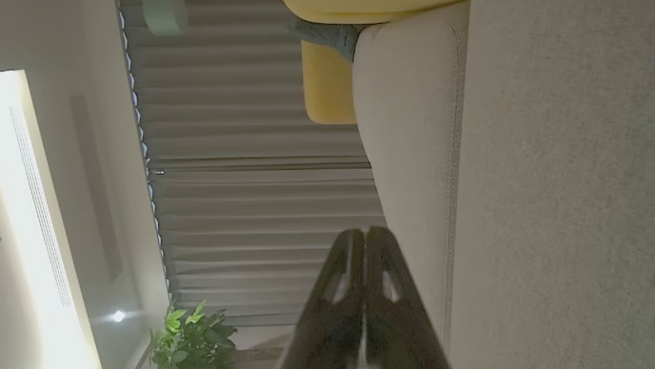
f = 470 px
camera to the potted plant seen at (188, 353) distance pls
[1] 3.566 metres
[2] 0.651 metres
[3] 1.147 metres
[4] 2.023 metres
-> 1
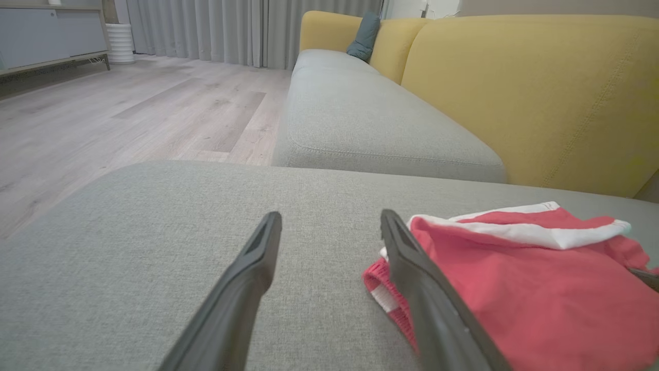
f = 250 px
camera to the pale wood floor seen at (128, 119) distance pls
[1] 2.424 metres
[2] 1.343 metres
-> 2
